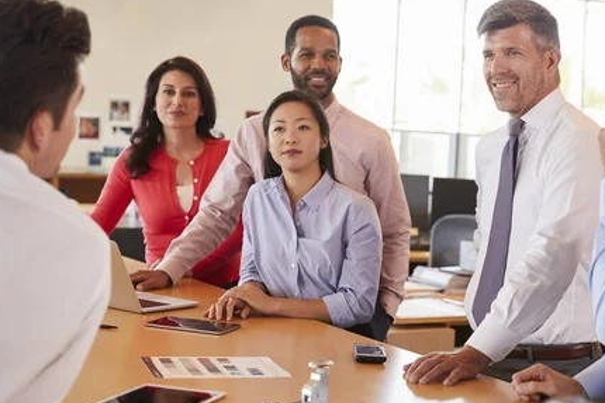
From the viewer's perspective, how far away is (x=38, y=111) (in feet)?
4.94

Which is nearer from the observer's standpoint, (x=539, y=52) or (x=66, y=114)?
(x=66, y=114)

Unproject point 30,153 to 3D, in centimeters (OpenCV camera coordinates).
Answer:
(-41, -7, 152)

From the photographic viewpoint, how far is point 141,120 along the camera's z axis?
172 inches

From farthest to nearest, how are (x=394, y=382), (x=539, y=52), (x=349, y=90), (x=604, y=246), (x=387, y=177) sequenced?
(x=349, y=90), (x=387, y=177), (x=539, y=52), (x=394, y=382), (x=604, y=246)

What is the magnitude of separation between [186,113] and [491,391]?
2284 mm

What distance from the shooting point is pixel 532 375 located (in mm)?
2320

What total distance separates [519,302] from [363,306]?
84 centimetres

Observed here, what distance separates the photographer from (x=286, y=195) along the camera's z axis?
341 centimetres

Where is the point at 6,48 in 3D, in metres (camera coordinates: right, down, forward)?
(-0.43, -0.22, 1.47)

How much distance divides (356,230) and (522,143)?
66cm

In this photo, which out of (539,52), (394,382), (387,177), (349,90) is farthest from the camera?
(349,90)

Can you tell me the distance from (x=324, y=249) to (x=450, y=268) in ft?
9.30

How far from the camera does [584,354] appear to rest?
2.83 m

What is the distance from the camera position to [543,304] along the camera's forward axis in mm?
2600

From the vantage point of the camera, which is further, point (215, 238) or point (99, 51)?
point (99, 51)

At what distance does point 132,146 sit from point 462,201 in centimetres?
609

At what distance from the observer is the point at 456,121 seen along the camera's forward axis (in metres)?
11.7

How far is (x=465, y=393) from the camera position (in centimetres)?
235

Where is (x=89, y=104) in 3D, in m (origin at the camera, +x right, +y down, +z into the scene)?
(-1.92, -0.88, 9.05)

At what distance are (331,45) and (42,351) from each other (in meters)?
2.85

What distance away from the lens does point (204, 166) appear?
4267mm

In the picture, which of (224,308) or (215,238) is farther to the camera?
(215,238)
